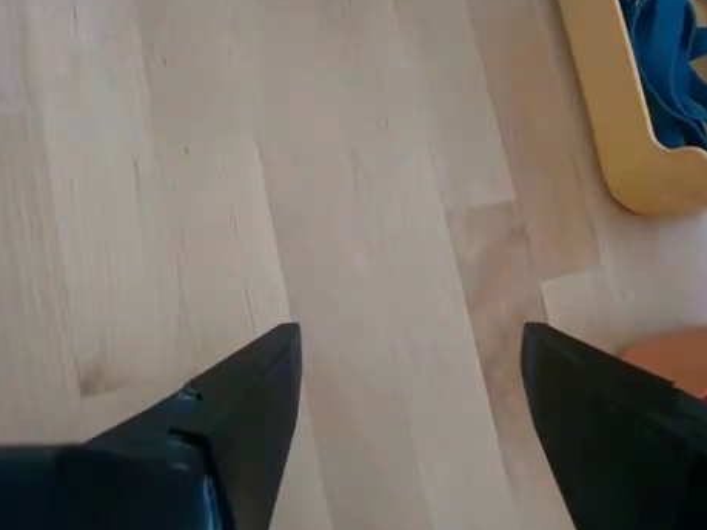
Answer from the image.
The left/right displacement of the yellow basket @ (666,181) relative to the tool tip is fifteen centimetres right.
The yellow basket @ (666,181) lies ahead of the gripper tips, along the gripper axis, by sixteen centimetres.
